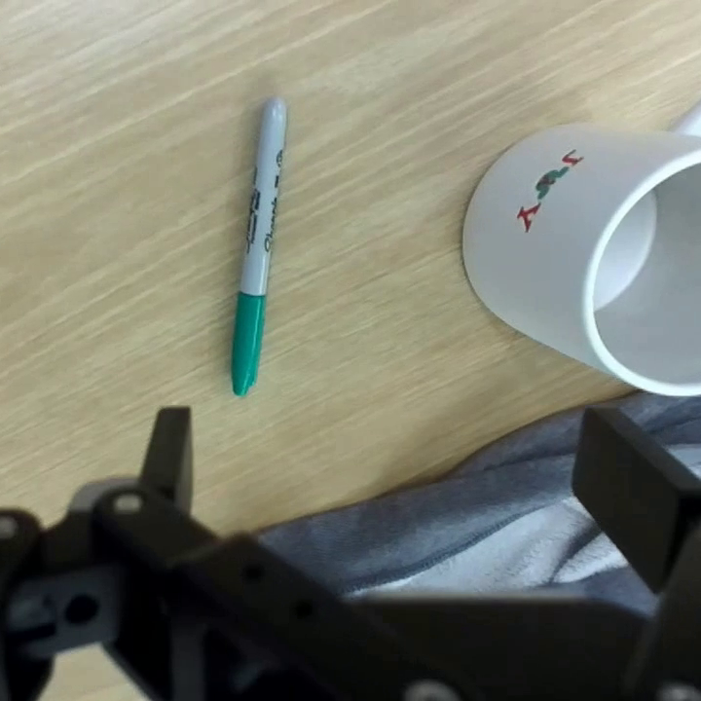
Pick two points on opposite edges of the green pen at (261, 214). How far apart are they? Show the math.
Real size ≈ 13.5 cm
Opposite edges: (240, 395), (275, 98)
Apparent size = √((275 - 240)² + (395 - 98)²) = 299 px
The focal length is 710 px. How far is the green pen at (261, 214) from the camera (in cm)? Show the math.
Depth = focal length · real size / apparent size = 710 · 13.5 / 299 = 32.1 cm
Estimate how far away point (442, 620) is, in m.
0.092
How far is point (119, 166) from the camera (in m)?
0.313
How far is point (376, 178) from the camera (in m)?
0.328
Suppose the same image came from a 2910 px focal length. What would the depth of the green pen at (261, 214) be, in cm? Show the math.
Depth = focal length · real size / apparent size = 2910 · 13.5 / 299 = 131.4 cm
